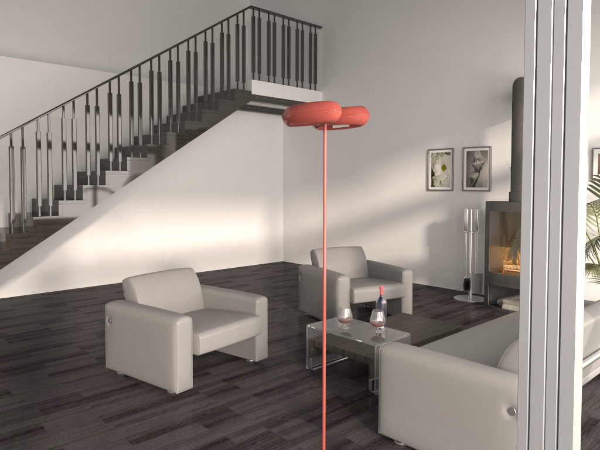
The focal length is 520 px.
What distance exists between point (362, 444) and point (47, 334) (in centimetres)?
344

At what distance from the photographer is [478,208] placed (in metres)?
6.79

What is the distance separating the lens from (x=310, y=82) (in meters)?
8.65

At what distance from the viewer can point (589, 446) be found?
2837 mm

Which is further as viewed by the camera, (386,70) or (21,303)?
(386,70)

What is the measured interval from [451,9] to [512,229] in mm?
3193

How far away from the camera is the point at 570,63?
136 cm

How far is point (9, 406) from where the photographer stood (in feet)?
10.9

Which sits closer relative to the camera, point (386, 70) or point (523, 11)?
point (523, 11)

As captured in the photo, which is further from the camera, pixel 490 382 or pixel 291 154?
pixel 291 154

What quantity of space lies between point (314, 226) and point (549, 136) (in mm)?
7655

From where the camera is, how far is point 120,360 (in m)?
3.81

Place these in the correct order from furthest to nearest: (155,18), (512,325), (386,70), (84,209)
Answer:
1. (155,18)
2. (386,70)
3. (84,209)
4. (512,325)

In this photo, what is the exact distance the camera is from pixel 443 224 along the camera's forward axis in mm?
7172

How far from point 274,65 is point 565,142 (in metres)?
7.09

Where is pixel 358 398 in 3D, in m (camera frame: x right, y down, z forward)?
(0.39, 1.29, 3.47)

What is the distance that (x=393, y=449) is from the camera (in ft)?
9.21

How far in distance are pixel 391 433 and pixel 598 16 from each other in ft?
17.0

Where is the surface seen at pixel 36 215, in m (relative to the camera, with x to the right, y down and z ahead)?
(-3.02, 0.13, 5.94)

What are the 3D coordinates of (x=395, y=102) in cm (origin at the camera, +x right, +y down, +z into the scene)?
(141, -152, 771)

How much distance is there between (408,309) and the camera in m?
5.46

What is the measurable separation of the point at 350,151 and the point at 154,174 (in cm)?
309

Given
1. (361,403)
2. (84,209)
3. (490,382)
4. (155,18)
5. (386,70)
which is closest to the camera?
(490,382)
